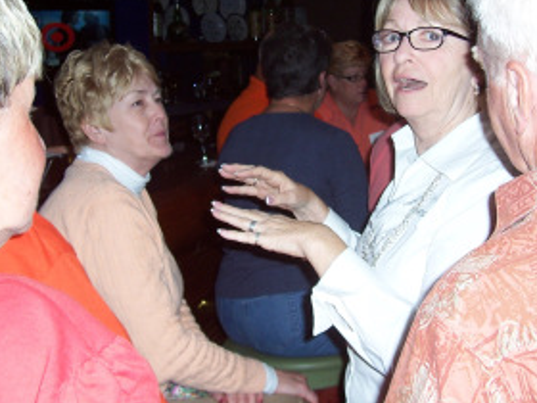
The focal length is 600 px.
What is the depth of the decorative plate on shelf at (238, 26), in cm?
773.4
